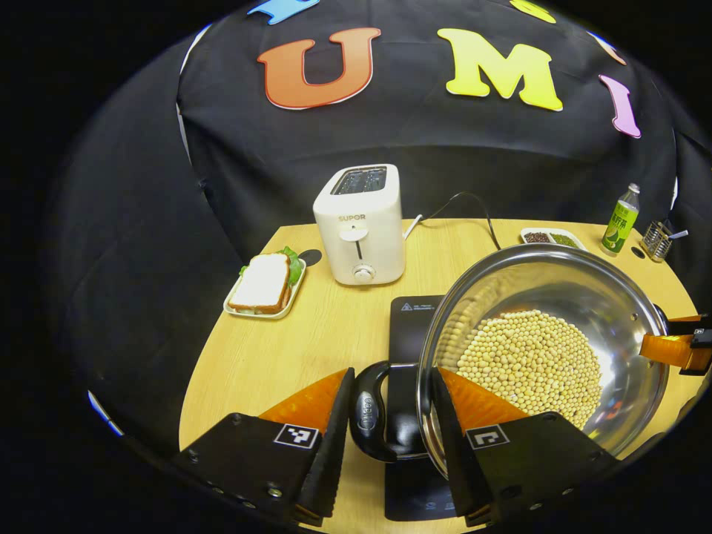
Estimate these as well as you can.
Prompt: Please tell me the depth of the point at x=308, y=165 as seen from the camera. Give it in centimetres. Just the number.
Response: 51.6

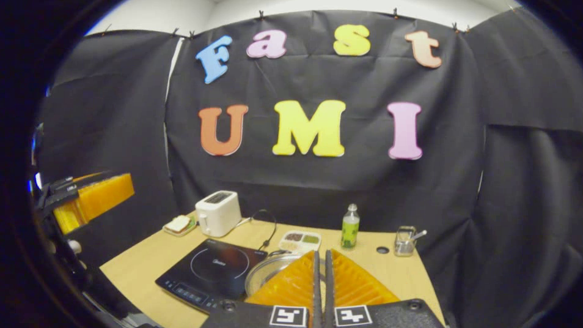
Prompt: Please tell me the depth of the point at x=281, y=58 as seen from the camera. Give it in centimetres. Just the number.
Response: 95.8

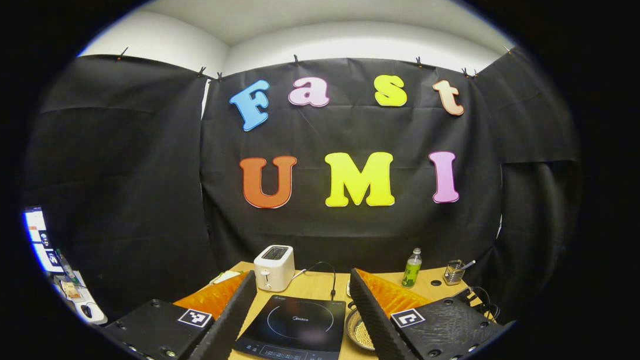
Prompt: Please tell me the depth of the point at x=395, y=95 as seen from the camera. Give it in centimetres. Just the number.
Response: 87.2

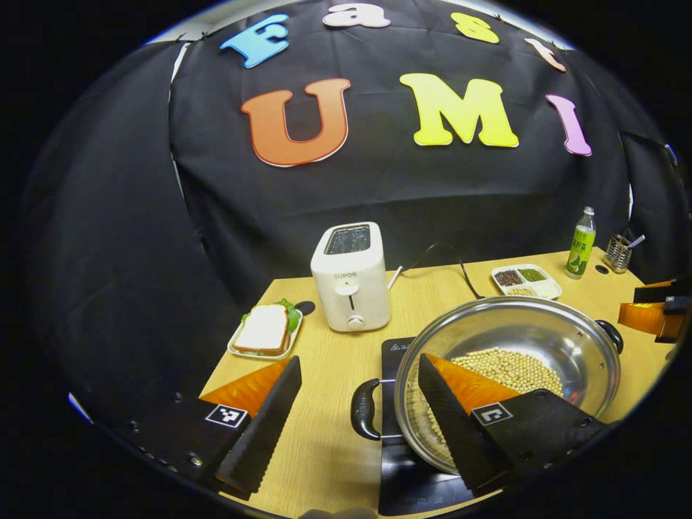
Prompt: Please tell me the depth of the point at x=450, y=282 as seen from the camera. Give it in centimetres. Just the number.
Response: 48.3

